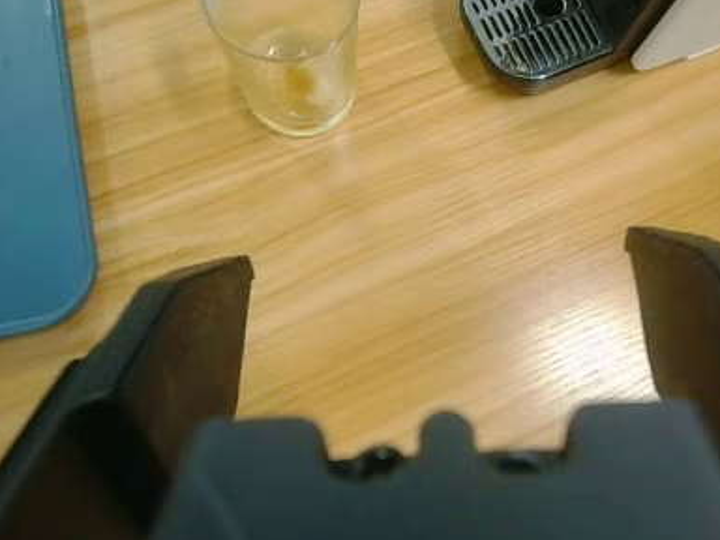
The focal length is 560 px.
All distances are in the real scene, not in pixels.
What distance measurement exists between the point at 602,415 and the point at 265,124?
318mm

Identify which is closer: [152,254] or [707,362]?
[707,362]

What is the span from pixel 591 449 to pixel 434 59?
33.9cm

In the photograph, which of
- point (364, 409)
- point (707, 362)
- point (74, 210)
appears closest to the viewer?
point (707, 362)

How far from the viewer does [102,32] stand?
35.7 centimetres

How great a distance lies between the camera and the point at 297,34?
13.88 inches

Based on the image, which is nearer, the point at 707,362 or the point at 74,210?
the point at 707,362

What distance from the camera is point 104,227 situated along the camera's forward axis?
33.1 centimetres

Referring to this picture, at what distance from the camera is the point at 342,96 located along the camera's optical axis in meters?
0.32

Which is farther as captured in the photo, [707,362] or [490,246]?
[490,246]

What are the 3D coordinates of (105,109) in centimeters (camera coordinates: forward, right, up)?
(34.6, -14.4, 9.2)

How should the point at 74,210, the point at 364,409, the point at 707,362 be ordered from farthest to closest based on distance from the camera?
the point at 74,210
the point at 364,409
the point at 707,362

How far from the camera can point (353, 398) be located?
1.015 ft

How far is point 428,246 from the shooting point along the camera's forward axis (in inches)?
12.90

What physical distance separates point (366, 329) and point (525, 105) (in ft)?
0.57

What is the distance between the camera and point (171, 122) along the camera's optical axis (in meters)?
0.34

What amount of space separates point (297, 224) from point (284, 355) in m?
0.08

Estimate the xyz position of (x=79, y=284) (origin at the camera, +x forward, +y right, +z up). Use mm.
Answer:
(322, -150, -8)

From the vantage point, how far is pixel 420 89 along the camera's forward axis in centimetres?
34.9

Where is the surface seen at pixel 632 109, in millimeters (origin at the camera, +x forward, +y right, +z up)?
(346, 176, 104)

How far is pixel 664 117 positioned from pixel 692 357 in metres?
0.31

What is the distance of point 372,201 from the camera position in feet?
1.10

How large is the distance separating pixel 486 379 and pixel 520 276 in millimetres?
65
